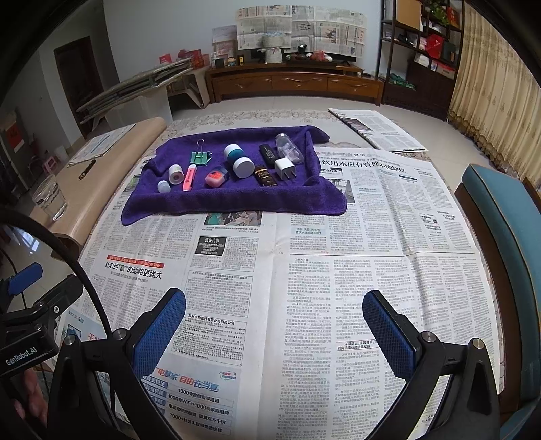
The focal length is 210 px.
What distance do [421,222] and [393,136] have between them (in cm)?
31.7

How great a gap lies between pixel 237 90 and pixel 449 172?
6.800 feet

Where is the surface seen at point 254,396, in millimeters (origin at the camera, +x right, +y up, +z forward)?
(-21, -174, 169)

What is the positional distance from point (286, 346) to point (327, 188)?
0.732 ft

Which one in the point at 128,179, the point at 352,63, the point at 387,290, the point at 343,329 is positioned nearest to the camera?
the point at 343,329

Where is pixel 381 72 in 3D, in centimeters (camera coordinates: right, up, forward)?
(126.9, 186.8, 168.2)

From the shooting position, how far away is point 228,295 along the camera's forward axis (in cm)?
24.1

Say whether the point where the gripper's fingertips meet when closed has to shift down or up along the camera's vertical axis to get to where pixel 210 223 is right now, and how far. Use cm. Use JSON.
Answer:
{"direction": "up", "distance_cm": 4.8}

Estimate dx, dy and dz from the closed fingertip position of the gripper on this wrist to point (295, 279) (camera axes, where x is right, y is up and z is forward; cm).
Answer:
(2.5, -2.3, 12.2)

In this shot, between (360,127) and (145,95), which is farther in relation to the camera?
(145,95)

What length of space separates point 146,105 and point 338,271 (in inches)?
64.25

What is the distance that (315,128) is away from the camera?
0.406 m

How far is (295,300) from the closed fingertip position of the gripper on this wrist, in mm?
117

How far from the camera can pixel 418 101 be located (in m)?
1.646

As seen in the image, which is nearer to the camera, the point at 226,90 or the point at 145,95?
the point at 145,95

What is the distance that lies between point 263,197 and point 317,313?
0.576ft

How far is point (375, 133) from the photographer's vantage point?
18.51 inches

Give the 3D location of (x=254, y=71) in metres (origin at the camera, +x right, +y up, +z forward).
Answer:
(-0.205, 1.610, 1.641)

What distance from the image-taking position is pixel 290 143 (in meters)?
0.377

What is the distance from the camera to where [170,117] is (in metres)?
1.470

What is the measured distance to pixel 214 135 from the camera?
1.408 feet

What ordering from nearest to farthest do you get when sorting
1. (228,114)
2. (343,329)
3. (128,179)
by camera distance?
(343,329) < (128,179) < (228,114)

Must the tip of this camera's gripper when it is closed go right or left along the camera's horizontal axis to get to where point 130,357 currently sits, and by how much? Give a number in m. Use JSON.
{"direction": "left", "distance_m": 0.053}

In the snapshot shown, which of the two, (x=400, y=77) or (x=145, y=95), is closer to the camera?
(x=145, y=95)

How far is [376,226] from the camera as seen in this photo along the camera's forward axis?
0.960 feet

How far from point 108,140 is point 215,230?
61.2cm

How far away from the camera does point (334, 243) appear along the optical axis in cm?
28.0
